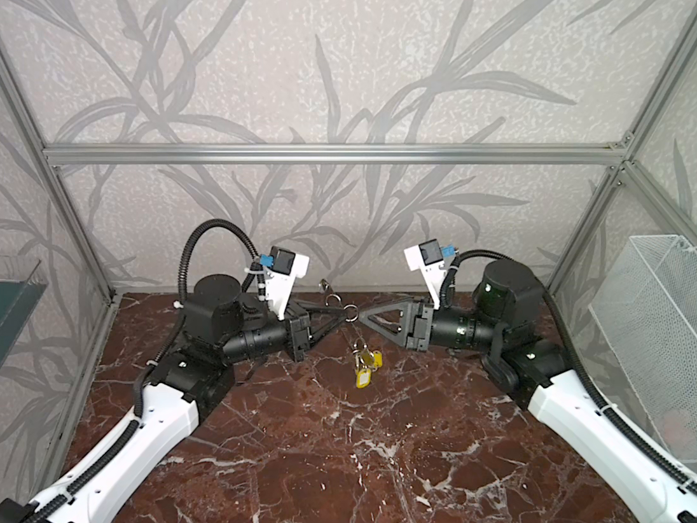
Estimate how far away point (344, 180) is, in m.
1.047
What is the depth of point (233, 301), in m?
0.556
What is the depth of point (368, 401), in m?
1.026
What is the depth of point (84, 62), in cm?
85.2
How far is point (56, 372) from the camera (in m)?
1.058
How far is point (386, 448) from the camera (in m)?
0.953
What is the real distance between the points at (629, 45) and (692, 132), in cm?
19.1
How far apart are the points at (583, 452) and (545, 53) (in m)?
0.735
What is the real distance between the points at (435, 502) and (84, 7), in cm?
106.8
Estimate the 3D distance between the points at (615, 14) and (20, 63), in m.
1.051
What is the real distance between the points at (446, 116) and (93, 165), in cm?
74.9
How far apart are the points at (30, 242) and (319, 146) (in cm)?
63.1
